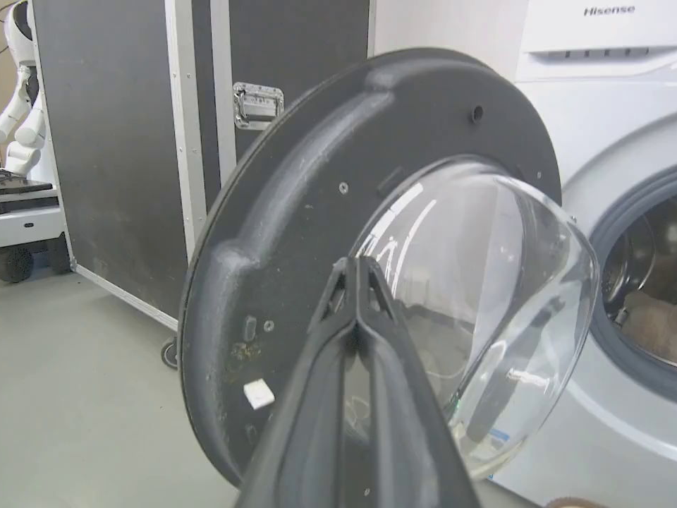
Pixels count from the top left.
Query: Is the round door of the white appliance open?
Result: Yes, it's open.
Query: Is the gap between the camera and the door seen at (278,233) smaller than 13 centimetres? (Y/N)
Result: N
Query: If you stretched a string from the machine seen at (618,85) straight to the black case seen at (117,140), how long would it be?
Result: ~108.8 centimetres
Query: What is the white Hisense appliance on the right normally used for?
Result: Washing clothes
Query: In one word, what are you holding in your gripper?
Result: Nothing
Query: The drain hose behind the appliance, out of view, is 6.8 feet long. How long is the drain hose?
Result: The drain hose is 6.8 feet long.
